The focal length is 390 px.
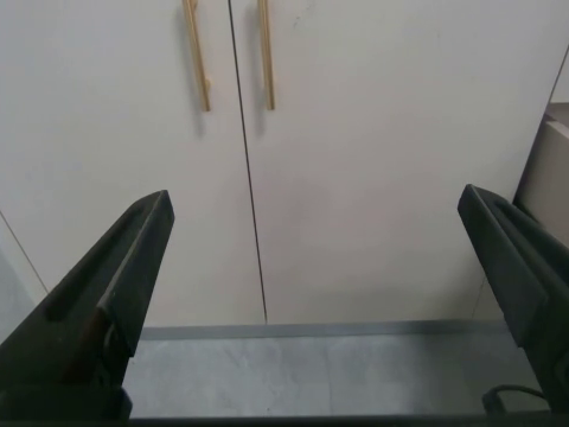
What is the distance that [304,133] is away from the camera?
520 mm

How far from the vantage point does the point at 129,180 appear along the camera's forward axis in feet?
1.84

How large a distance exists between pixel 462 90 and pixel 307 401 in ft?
1.98

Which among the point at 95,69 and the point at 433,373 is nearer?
the point at 95,69

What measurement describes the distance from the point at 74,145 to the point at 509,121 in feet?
1.93

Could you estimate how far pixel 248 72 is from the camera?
0.47m

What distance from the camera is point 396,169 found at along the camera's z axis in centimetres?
55.2

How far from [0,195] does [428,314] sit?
29.71 inches

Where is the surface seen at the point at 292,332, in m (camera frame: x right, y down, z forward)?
(0.017, 0.253, 0.819)

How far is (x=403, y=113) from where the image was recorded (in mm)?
503

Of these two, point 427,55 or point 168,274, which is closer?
point 427,55

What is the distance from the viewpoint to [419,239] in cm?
62.8

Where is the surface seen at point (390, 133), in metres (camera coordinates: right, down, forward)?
(0.144, -0.108, 0.520)

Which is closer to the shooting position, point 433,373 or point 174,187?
point 174,187

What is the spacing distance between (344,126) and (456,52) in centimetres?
15.8

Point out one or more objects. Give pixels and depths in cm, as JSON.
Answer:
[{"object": "double cabinet doors", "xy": [387, 154], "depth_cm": 53.8}]

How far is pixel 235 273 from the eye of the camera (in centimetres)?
67.3

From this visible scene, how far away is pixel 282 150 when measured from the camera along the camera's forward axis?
0.53 m
